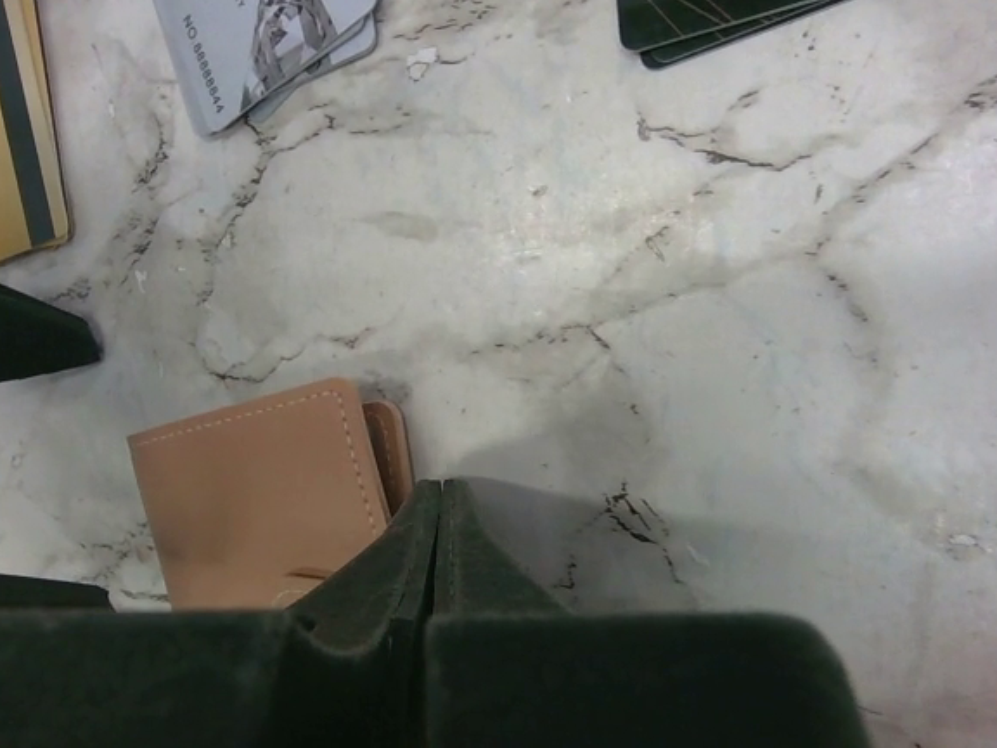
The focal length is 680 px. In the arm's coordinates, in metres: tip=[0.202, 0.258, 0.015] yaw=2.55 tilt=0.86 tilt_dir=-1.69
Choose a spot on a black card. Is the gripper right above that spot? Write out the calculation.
Black card: pixel (655, 16)
Spot straight below the gripper: (456, 493)
Offset right in the picture ≈ 0.044 m
Offset up in the picture ≈ 0.090 m
Picture right, in the arm's axes = (cos(yaw), sin(yaw)) = (cos(2.55), sin(2.55)) = (-0.830, 0.558)
Picture up, in the arm's axes = (-sin(yaw), cos(yaw)) = (-0.558, -0.830)
Move = offset right * picture right + offset up * picture up = 0.044 * (-0.830, 0.558) + 0.090 * (-0.558, -0.830) = (-0.087, -0.050) m
New position = tip + move = (0.202, 0.258) + (-0.087, -0.050) = (0.115, 0.208) m
Distance to move = sqrt((-0.087)^2 + (-0.050)^2) = 0.100 m
Lined up (within 0.02 m)? 0.100 >= 0.02, so no
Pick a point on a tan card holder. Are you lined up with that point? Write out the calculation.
Tan card holder: pixel (267, 490)
Spot straight below the gripper: (456, 493)
Offset right in the picture ≈ -0.038 m
Offset up in the picture ≈ 0.001 m
Picture right, in the arm's axes = (cos(yaw), sin(yaw)) = (cos(2.55), sin(2.55)) = (-0.830, 0.558)
Picture up, in the arm's axes = (-sin(yaw), cos(yaw)) = (-0.558, -0.830)
Move = offset right * picture right + offset up * picture up = -0.038 * (-0.830, 0.558) + 0.001 * (-0.558, -0.830) = (0.031, -0.022) m
New position = tip + move = (0.202, 0.258) + (0.031, -0.022) = (0.233, 0.236) m
Distance to move = sqrt(0.031^2 + (-0.022)^2) = 0.038 m
Lined up (within 0.02 m)? 0.038 >= 0.02, so no
